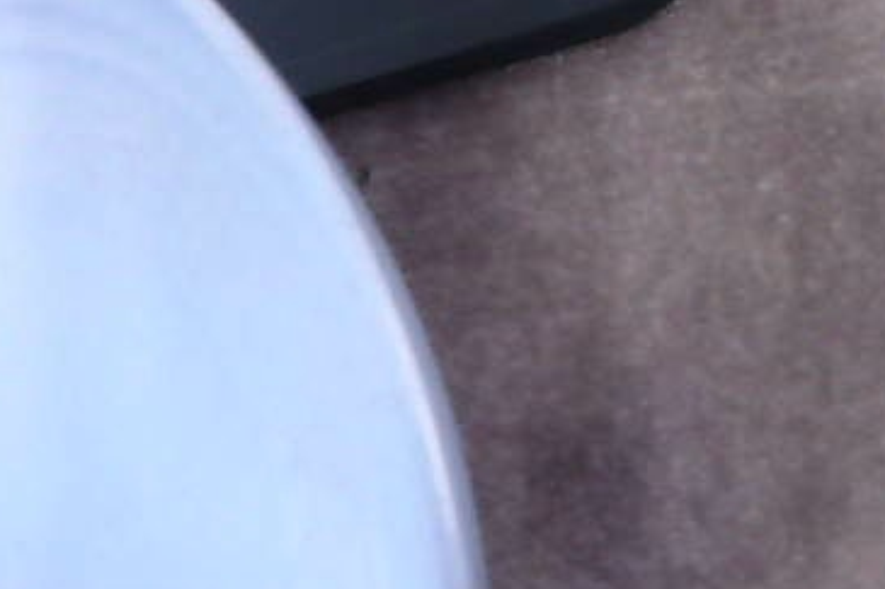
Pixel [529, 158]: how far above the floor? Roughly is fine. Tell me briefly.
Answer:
Its height is 0.00 m.
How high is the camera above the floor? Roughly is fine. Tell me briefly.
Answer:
It's 0.19 m up.
